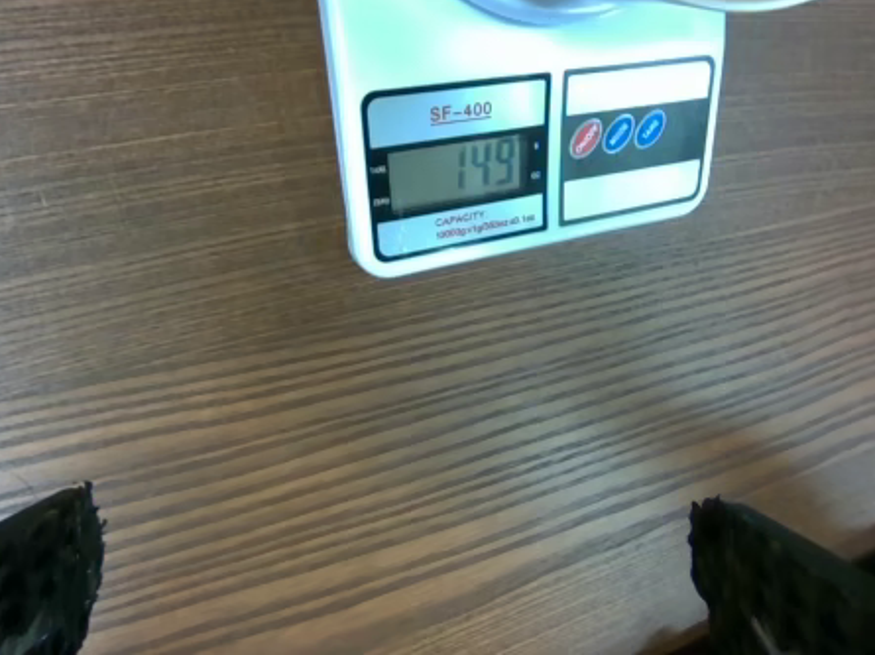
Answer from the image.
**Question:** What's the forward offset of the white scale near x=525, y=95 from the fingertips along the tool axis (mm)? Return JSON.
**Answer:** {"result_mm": 152}

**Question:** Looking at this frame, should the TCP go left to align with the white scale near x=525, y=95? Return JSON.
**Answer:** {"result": false}

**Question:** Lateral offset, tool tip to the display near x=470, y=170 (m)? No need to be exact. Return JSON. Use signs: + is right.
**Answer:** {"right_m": 0.02}

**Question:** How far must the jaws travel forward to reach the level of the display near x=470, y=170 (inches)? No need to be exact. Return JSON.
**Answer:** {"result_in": 6}

